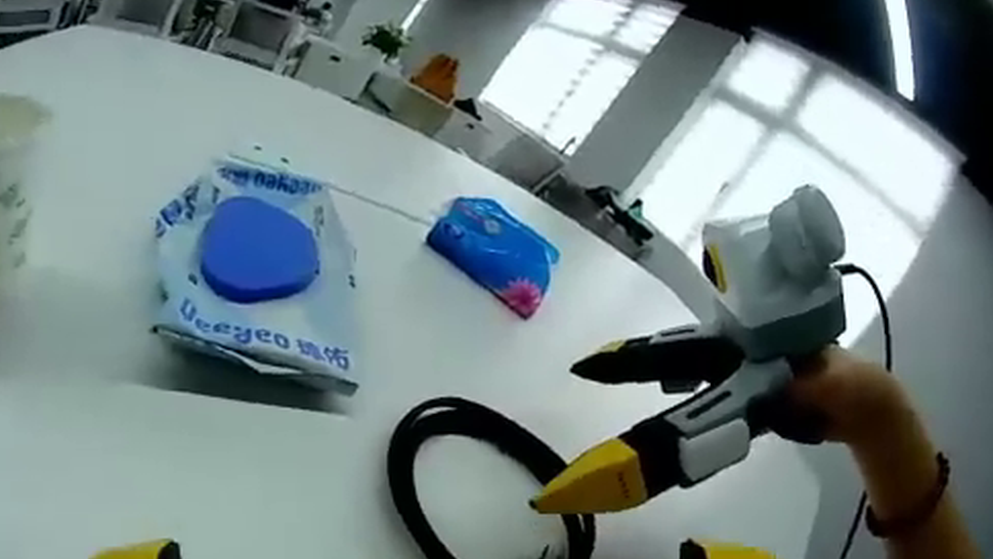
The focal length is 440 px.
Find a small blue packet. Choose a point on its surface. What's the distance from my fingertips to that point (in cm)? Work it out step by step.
Where the fingertips would meet: at (437, 511), depth: about 12.4 cm
Small blue packet: at (478, 236), depth: about 41.9 cm
Forward = object depth - fingertip depth = 41.9 - 12.4 = 29.5 cm
Right of the fingertips: about 3.4 cm
Down from the fingertips: about -15.6 cm
Total distance = sqrt(forward^2 + right^2 + down^2) = sqrt(29.5^2 + 3.4^2 + (-15.6)^2) = 33.5 cm
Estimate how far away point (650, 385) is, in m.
0.505
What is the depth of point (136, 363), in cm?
15.7
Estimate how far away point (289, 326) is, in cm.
19.6
